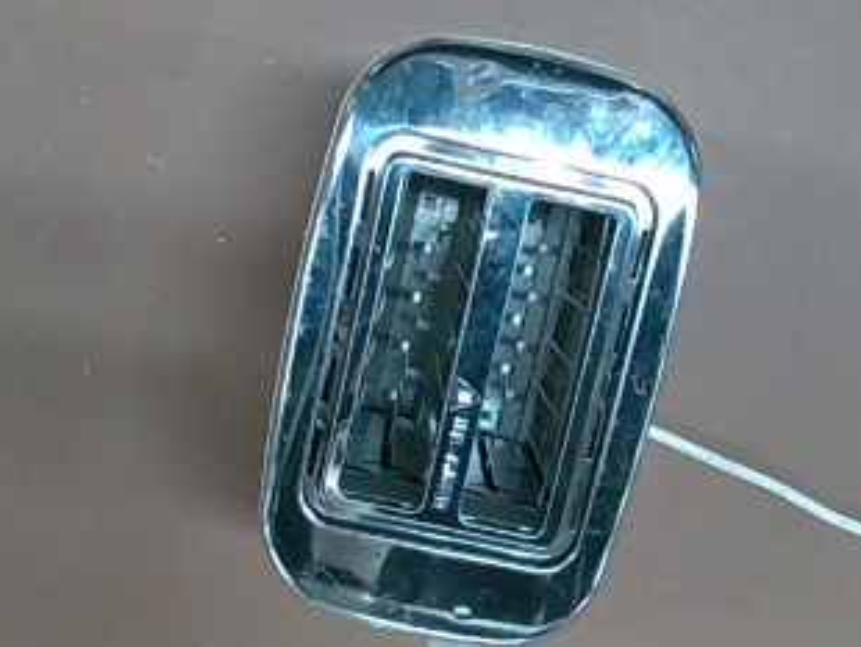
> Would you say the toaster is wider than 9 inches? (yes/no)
no
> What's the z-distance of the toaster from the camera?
17.1 inches
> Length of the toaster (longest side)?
9.7 inches
